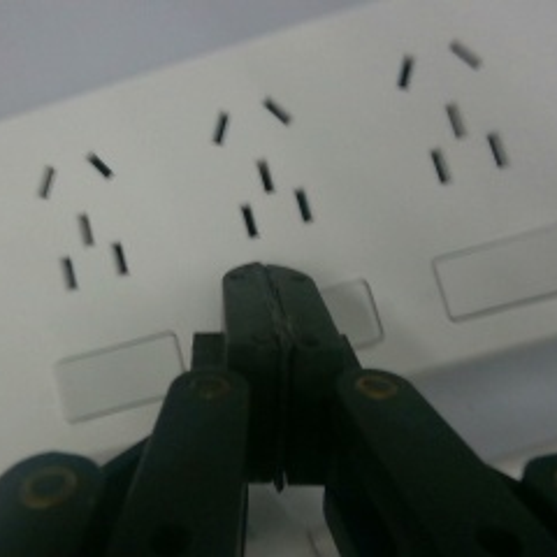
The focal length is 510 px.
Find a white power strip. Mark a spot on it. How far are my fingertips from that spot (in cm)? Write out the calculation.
Where the fingertips would meet: pixel (259, 307), depth ≈ 11.2 cm
White power strip: pixel (423, 149), depth ≈ 11.2 cm
Ahead = object depth - fingertip depth = 11.2 - 11.2 = 0.0 cm
Right of the fingertips ≈ 3.7 cm
Down from the fingertips ≈ -3.5 cm
Straight-line distance = √(ahead² + right² + down²) = √(0.0² + 3.7² + (-3.5)²) = 5.1 cm
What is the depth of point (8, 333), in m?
0.119
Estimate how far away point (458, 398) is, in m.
0.127
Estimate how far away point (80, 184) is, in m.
0.121
